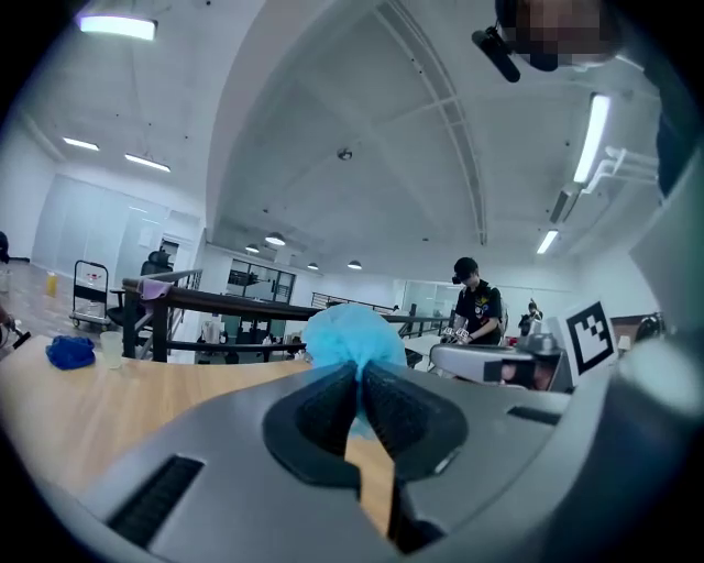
What's the depth of the spot at pixel column 441, row 364 in this frame?
Answer:
~0.5 ft
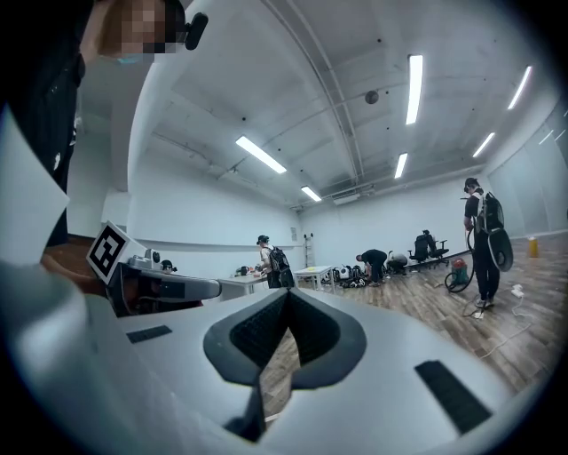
What's the depth of the spot at pixel column 195, row 211 in this frame?
Answer:
~8.1 ft
